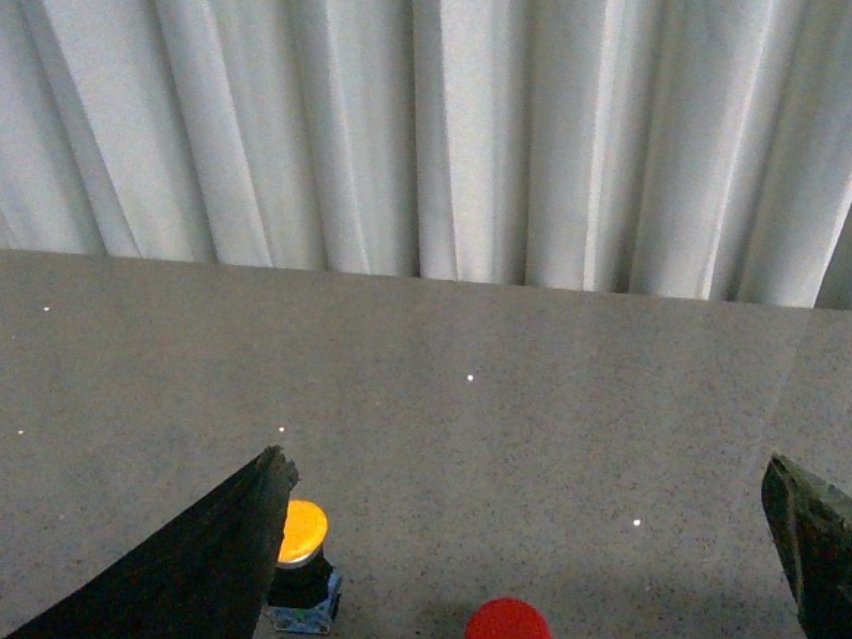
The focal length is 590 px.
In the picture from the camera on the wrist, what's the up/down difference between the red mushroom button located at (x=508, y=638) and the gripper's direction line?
17.2 cm down.
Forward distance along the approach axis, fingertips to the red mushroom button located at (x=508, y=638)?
8.2 cm.
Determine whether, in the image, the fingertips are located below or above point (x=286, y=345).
Below.
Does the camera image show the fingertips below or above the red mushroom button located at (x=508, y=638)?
Above.
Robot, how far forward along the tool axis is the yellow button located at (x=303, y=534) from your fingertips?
13.6 cm.
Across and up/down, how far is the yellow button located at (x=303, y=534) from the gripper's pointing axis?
9.4 cm left, 16.6 cm down.
